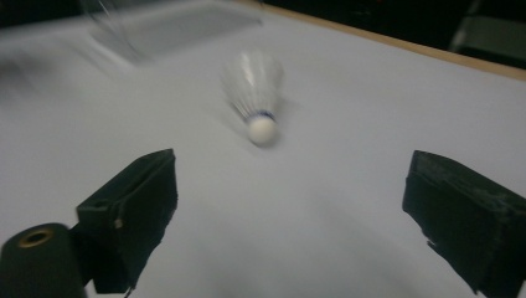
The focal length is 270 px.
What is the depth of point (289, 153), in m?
0.230
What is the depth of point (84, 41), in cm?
41.9
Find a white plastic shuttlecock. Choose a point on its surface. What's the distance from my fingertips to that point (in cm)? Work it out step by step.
Where the fingertips would meet: pixel (283, 164), depth ≈ 11.2 cm
White plastic shuttlecock: pixel (252, 75), depth ≈ 24.1 cm
Ahead = object depth - fingertip depth = 24.1 - 11.2 = 12.9 cm
Right of the fingertips ≈ -1.8 cm
Down from the fingertips ≈ -7.2 cm
Distance = sqrt(ahead^2 + right^2 + down^2) = sqrt(12.9^2 + (-1.8)^2 + (-7.2)^2) = 14.9 cm
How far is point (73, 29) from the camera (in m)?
0.461
